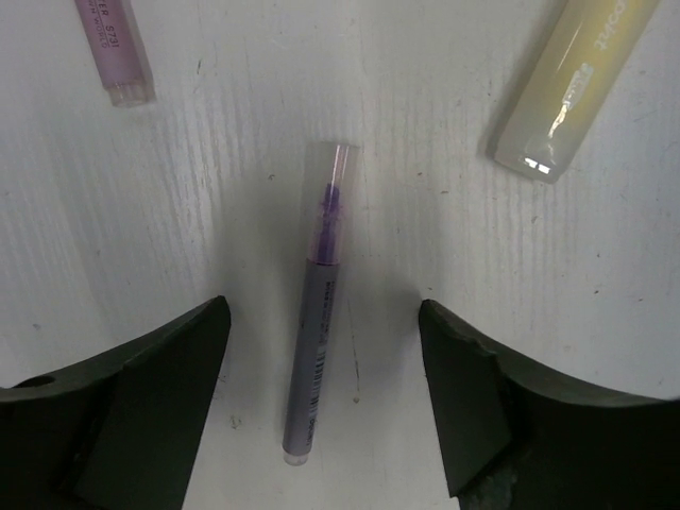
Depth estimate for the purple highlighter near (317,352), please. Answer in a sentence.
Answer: The distance between the lens and the purple highlighter near (317,352) is 14.9 cm.
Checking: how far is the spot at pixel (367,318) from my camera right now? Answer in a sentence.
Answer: Along the camera's viewing axis, the spot at pixel (367,318) is 15.2 cm out.
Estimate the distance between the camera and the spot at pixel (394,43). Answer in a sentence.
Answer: The distance from the camera to the spot at pixel (394,43) comes out to 12.8 cm.
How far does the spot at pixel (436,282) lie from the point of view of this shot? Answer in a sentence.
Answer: The spot at pixel (436,282) appears at a camera distance of 14.9 cm.
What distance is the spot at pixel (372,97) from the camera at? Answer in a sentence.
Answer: The z-distance from the camera to the spot at pixel (372,97) is 13.2 cm.
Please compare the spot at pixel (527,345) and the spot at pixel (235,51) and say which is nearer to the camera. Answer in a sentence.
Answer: Comparing the spot at pixel (527,345) and the spot at pixel (235,51), the smaller distance from the camera belongs to the spot at pixel (235,51).
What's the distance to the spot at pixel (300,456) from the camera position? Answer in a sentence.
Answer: In camera coordinates, the spot at pixel (300,456) has a depth of 16.5 cm.
